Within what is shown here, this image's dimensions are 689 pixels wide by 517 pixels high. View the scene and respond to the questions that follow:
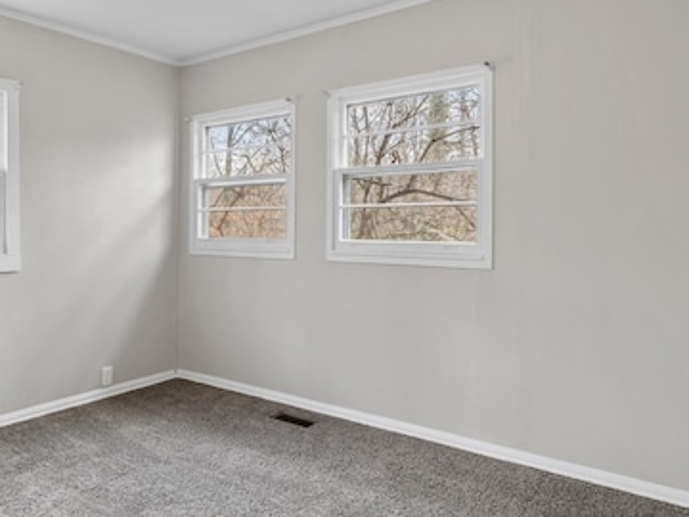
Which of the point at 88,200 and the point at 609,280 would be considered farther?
the point at 88,200

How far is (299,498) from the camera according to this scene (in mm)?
2813

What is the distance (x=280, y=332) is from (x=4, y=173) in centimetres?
208

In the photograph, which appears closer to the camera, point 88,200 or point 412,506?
point 412,506

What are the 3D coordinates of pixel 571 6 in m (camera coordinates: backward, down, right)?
(-3.15, -1.25, 1.10)

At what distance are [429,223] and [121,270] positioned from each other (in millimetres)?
2196

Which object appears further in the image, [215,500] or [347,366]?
[347,366]

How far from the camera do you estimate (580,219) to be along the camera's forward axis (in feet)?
10.4

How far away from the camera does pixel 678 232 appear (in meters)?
2.96

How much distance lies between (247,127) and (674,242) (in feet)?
9.08

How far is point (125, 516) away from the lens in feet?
8.31

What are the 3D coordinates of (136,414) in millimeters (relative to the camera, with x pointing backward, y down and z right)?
(-3804, 1016, -1359)

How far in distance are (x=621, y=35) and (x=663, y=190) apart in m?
0.76

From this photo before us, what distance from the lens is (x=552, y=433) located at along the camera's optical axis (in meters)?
3.30

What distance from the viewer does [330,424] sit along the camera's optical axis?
382cm

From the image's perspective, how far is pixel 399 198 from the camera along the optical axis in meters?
3.80

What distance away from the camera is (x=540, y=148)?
3.26 m

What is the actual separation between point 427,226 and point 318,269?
0.78 metres

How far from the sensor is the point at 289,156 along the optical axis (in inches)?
163

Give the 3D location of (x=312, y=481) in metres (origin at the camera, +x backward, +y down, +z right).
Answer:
(-3.00, 1.09, -0.17)

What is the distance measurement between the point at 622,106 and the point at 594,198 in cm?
44

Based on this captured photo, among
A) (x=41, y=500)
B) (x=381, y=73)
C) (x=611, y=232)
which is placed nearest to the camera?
(x=41, y=500)

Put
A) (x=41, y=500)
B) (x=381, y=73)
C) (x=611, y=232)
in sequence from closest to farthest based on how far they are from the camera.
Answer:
1. (x=41, y=500)
2. (x=611, y=232)
3. (x=381, y=73)
